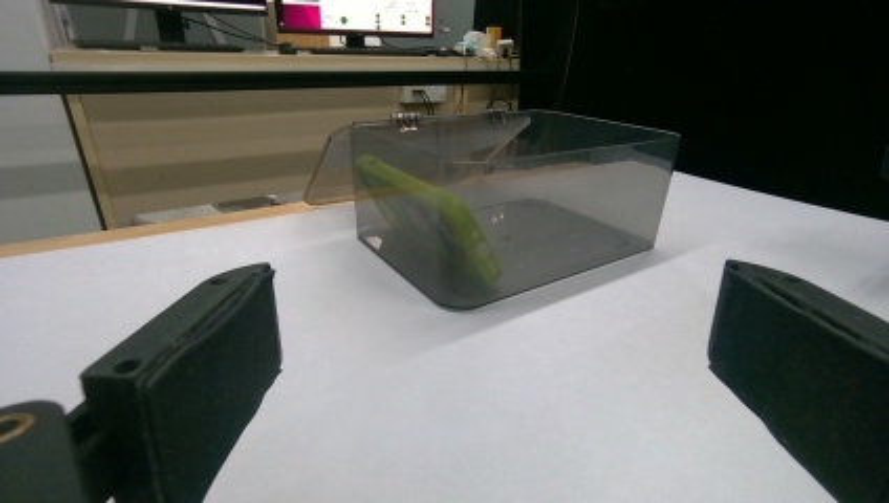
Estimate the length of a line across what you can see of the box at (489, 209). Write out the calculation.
True size ≈ 25.3 cm
Edge pixels: (356, 216), (662, 201)
Apparent size = √((662 − 356)² + (216 − 201)²) = 306 px
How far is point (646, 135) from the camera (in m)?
0.387
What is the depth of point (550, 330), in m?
0.282
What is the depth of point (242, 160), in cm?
140.1
